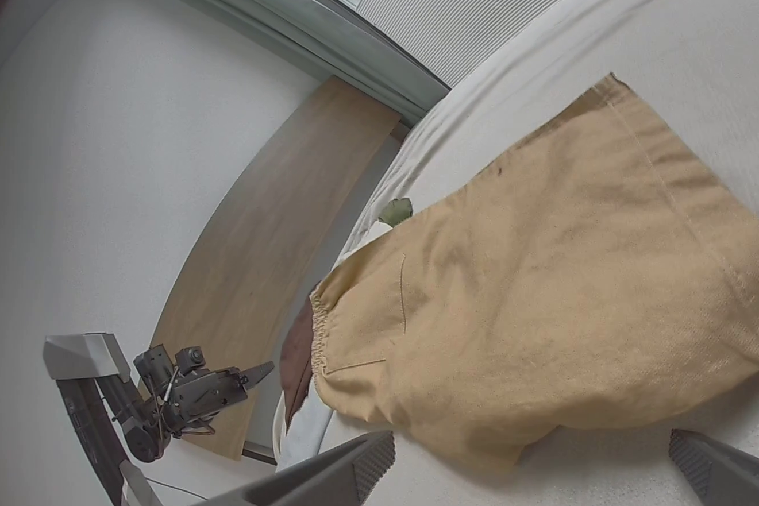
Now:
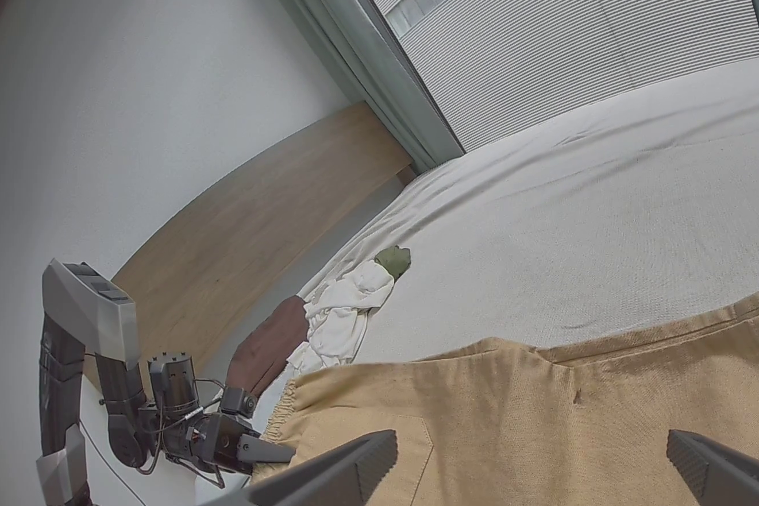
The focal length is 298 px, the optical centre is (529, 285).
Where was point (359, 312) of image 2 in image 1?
hidden
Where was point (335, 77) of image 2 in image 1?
[298, 63]
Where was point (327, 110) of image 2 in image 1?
[301, 97]
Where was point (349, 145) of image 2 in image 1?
[333, 122]
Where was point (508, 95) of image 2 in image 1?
[476, 17]
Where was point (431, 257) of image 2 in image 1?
[429, 198]
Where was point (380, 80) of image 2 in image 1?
[342, 49]
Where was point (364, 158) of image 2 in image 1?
[352, 129]
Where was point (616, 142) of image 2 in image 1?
[595, 17]
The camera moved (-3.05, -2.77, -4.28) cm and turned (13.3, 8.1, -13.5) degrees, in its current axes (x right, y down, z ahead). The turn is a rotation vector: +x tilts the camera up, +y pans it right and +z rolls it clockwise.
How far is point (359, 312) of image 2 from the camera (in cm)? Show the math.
In image 1: hidden, so can't triangulate
Depth by eye ~ 44.3 cm
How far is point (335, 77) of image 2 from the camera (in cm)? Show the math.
In image 1: (298, 63)
Lens distortion: too large to triangulate
Depth by eye ~ 105.6 cm
